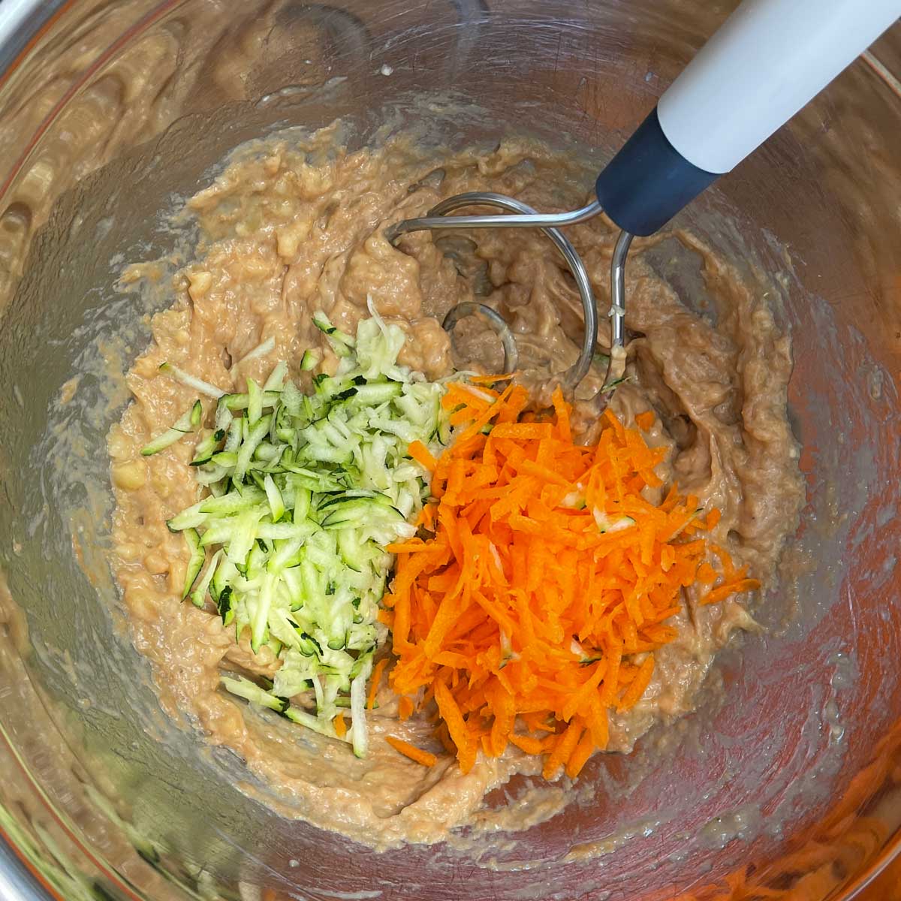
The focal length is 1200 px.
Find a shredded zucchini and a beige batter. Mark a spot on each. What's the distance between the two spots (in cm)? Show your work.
Shredded zucchini: at (311, 518), depth ≈ 28.2 cm
Beige batter: at (342, 263), depth ≈ 28.9 cm
Difference in the image plane ≈ 6.1 cm
Depth difference = 28.9 - 28.2 = 0.7 cm
Distance = √(difference in the image plane² + depth difference²) = √(6.1² + 0.7²) = 6.1 cm
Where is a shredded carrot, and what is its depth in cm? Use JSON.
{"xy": [542, 580], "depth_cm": 27.6}
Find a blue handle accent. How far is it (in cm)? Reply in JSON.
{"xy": [649, 180], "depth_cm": 24.1}
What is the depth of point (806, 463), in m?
0.286
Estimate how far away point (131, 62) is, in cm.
24.1
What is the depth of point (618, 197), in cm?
24.7
